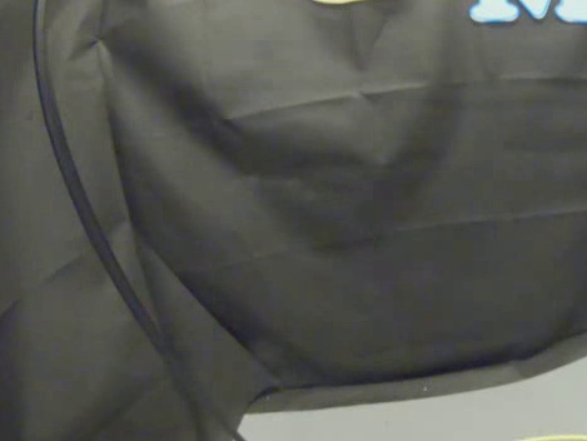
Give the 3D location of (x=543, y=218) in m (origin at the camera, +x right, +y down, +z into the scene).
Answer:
(0.659, -0.023, 0.917)

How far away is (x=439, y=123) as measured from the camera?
877 millimetres

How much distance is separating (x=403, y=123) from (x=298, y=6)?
422mm

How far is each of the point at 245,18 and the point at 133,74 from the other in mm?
328

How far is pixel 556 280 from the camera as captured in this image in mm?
1001

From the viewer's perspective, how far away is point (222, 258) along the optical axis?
114.1 centimetres

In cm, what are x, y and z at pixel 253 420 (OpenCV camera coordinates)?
(-19.3, 81.0, 130.9)

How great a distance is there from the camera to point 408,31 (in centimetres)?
81.3

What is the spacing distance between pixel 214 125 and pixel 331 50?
0.342m

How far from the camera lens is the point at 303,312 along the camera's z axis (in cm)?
118.5

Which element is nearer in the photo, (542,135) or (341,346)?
(542,135)

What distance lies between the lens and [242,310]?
1224mm

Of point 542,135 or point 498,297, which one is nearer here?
point 542,135

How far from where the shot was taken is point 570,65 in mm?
742

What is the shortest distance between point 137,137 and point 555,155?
3.551 feet

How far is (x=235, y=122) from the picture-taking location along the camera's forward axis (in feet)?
3.164

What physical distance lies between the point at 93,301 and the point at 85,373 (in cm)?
20.3

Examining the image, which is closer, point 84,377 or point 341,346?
point 84,377

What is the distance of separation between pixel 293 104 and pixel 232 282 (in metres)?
0.597

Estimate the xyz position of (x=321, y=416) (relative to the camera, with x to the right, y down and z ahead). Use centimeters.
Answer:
(5.9, 75.5, 122.5)

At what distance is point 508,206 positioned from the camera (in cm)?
92.1
